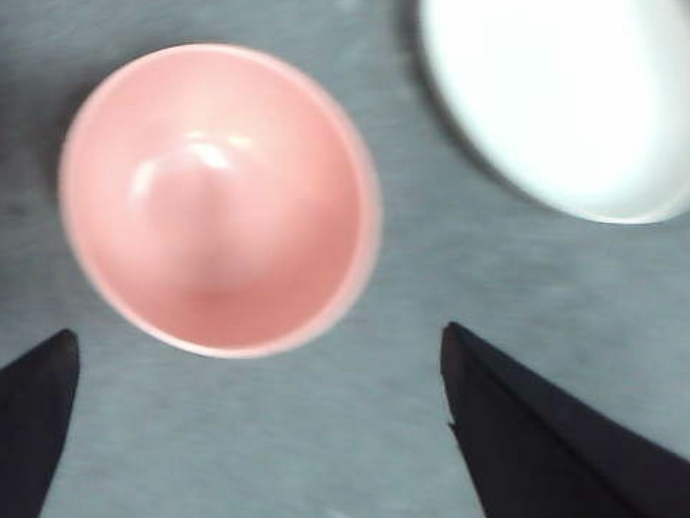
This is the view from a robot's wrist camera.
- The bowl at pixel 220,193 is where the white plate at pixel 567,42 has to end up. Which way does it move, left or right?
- left
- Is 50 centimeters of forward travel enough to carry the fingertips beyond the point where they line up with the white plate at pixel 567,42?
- yes
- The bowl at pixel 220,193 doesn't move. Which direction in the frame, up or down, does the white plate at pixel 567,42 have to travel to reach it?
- down
